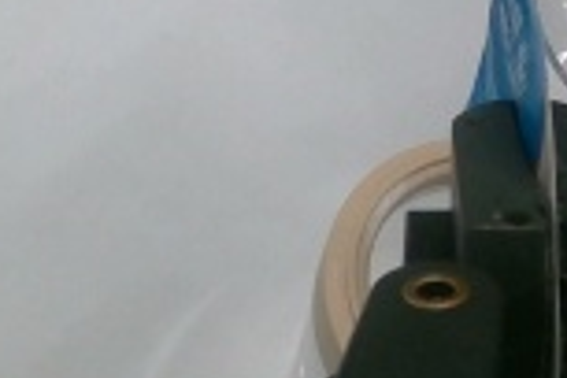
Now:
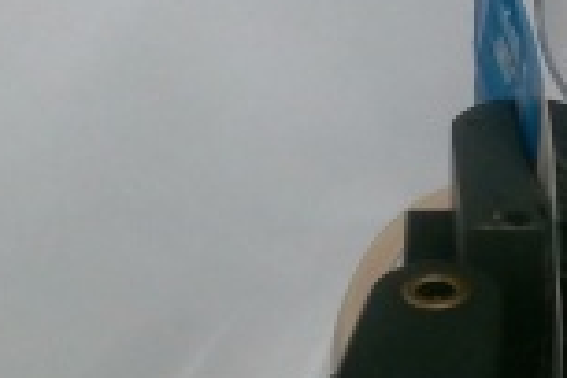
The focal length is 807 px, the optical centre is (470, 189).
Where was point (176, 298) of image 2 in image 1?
[170, 266]
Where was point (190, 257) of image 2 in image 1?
[188, 230]
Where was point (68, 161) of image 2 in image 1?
[82, 132]
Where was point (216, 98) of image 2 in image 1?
[228, 89]
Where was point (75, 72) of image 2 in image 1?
[98, 54]
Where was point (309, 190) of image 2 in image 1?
[308, 180]
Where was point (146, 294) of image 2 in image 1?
[142, 259]
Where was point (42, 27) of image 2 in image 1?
[71, 13]
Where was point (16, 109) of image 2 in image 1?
[38, 82]
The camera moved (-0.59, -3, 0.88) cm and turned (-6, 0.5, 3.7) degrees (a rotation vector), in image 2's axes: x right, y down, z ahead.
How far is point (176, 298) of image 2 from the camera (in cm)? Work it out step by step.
In image 1: (170, 266)
Lens distortion: small
With the camera's turn undone = (170, 266) rotated by (6, -0.5, -3.7) degrees = (167, 201)
Shift in y = 201 - 298 = -97 px
Pixels from centre = 201 - 189 = 12 px
Depth = (focal length * move down - pixels from centre * move ahead) / shift = (807 * (-3) - 12 * 0.88) / (-97) = (-2421 - 10.56) / (-97) = -2431.56 / (-97) = 25.1 cm
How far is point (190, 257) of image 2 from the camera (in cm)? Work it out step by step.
In image 1: (188, 230)
Lens distortion: small
With the camera's turn undone = (188, 230) rotated by (6, -0.5, -3.7) degrees = (181, 164)
Shift in y = 164 - 257 = -93 px
Pixels from centre = 164 - 189 = -25 px
Depth = (focal length * move down - pixels from centre * move ahead) / shift = (807 * (-3) - (-25) * 0.88) / (-93) = (-2421 - (-22)) / (-93) = -2399 / (-93) = 25.8 cm
